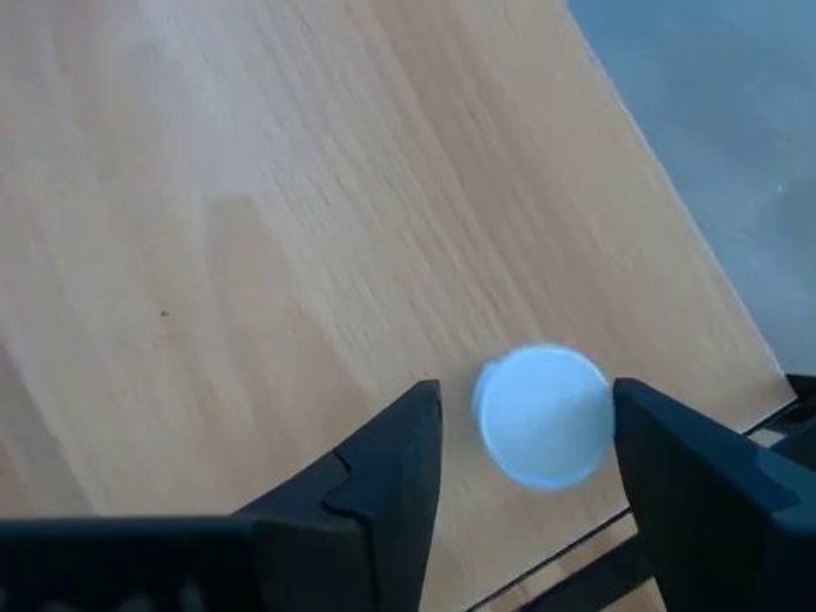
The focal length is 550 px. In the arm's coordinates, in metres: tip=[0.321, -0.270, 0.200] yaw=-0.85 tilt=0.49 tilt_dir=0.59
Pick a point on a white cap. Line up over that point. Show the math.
White cap: at (543, 396)
Spot straight below the gripper: (537, 399)
Offset right in the image ~ 0.000 m
Offset up in the image ~ 0.000 m
Image right, in the arm's axes = (cos(yaw), sin(yaw)) = (cos(-0.85), sin(-0.85)) = (0.660, -0.751)
Image up, in the arm's axes = (-sin(yaw), cos(yaw)) = (0.751, 0.660)
Move = offset right * image right + offset up * image up = 0.000 * (0.660, -0.751) + 0.000 * (0.751, 0.660) = (0.000, 0.000) m
Goal = tip + move = (0.321, -0.270) + (0.000, 0.000) = (0.321, -0.270) m
Distance to move = sqrt(0.000**2 + 0.000**2) = 0.000 m
Lined up before moving (within 0.02 m)? 0.000 < 0.02, so yes
